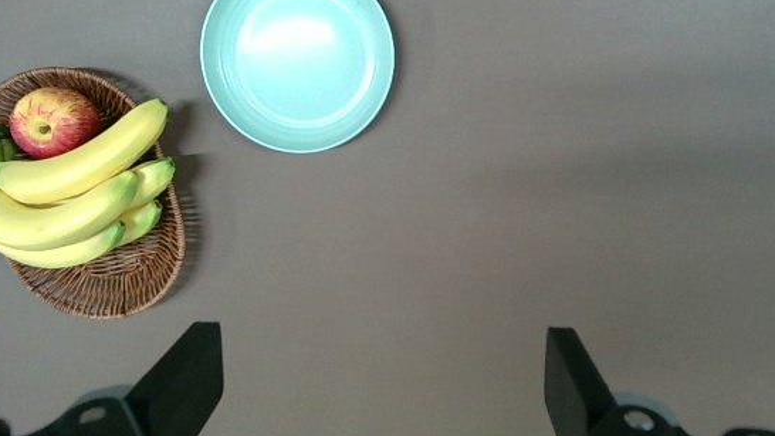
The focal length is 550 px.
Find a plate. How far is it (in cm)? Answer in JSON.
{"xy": [295, 41], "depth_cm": 57.5}
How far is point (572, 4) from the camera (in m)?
0.571
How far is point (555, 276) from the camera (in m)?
0.626
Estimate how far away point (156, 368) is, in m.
0.124
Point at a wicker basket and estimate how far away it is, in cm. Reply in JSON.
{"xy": [125, 280], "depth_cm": 62.0}
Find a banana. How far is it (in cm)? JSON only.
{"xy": [43, 181], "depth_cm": 51.9}
